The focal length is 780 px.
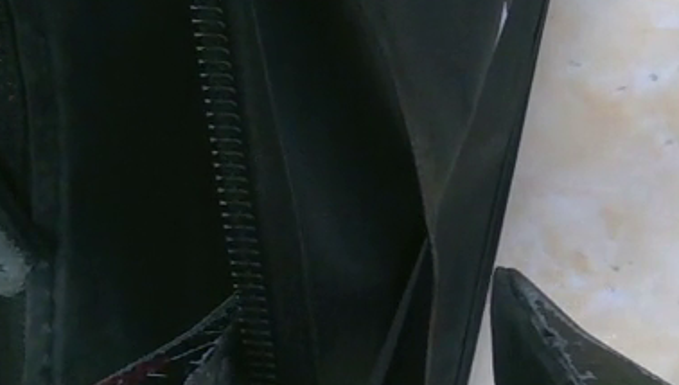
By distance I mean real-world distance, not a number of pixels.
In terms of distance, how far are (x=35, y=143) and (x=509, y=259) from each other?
19.4 centimetres

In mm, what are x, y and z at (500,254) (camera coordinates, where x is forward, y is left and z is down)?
(284, -60, 23)

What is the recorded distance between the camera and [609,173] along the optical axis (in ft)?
0.913

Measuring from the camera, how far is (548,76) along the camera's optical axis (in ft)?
0.923

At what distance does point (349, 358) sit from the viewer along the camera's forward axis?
14.1cm

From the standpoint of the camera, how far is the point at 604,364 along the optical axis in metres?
0.097

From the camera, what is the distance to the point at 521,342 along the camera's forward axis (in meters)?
0.109

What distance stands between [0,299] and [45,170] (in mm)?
26

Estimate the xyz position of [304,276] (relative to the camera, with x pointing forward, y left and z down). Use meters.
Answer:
(0.121, 0.005, 0.013)

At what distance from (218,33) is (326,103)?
2.5 centimetres

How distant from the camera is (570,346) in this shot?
0.335 feet

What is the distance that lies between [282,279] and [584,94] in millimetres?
197

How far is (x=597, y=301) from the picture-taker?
0.279 meters

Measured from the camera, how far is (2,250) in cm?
12.8

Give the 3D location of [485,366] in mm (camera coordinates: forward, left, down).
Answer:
(285, -54, 64)

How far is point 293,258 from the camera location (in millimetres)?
119
